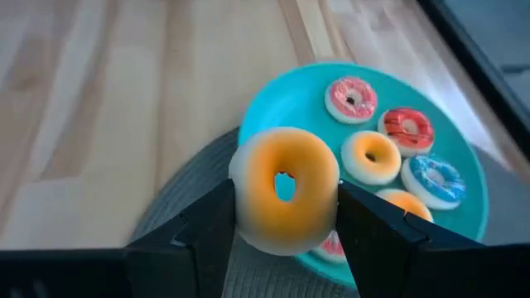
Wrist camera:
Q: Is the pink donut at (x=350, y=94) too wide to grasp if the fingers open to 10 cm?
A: nope
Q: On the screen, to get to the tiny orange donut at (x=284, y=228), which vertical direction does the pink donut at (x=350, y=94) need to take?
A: down
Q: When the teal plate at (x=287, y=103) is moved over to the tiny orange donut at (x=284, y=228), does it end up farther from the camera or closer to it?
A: closer
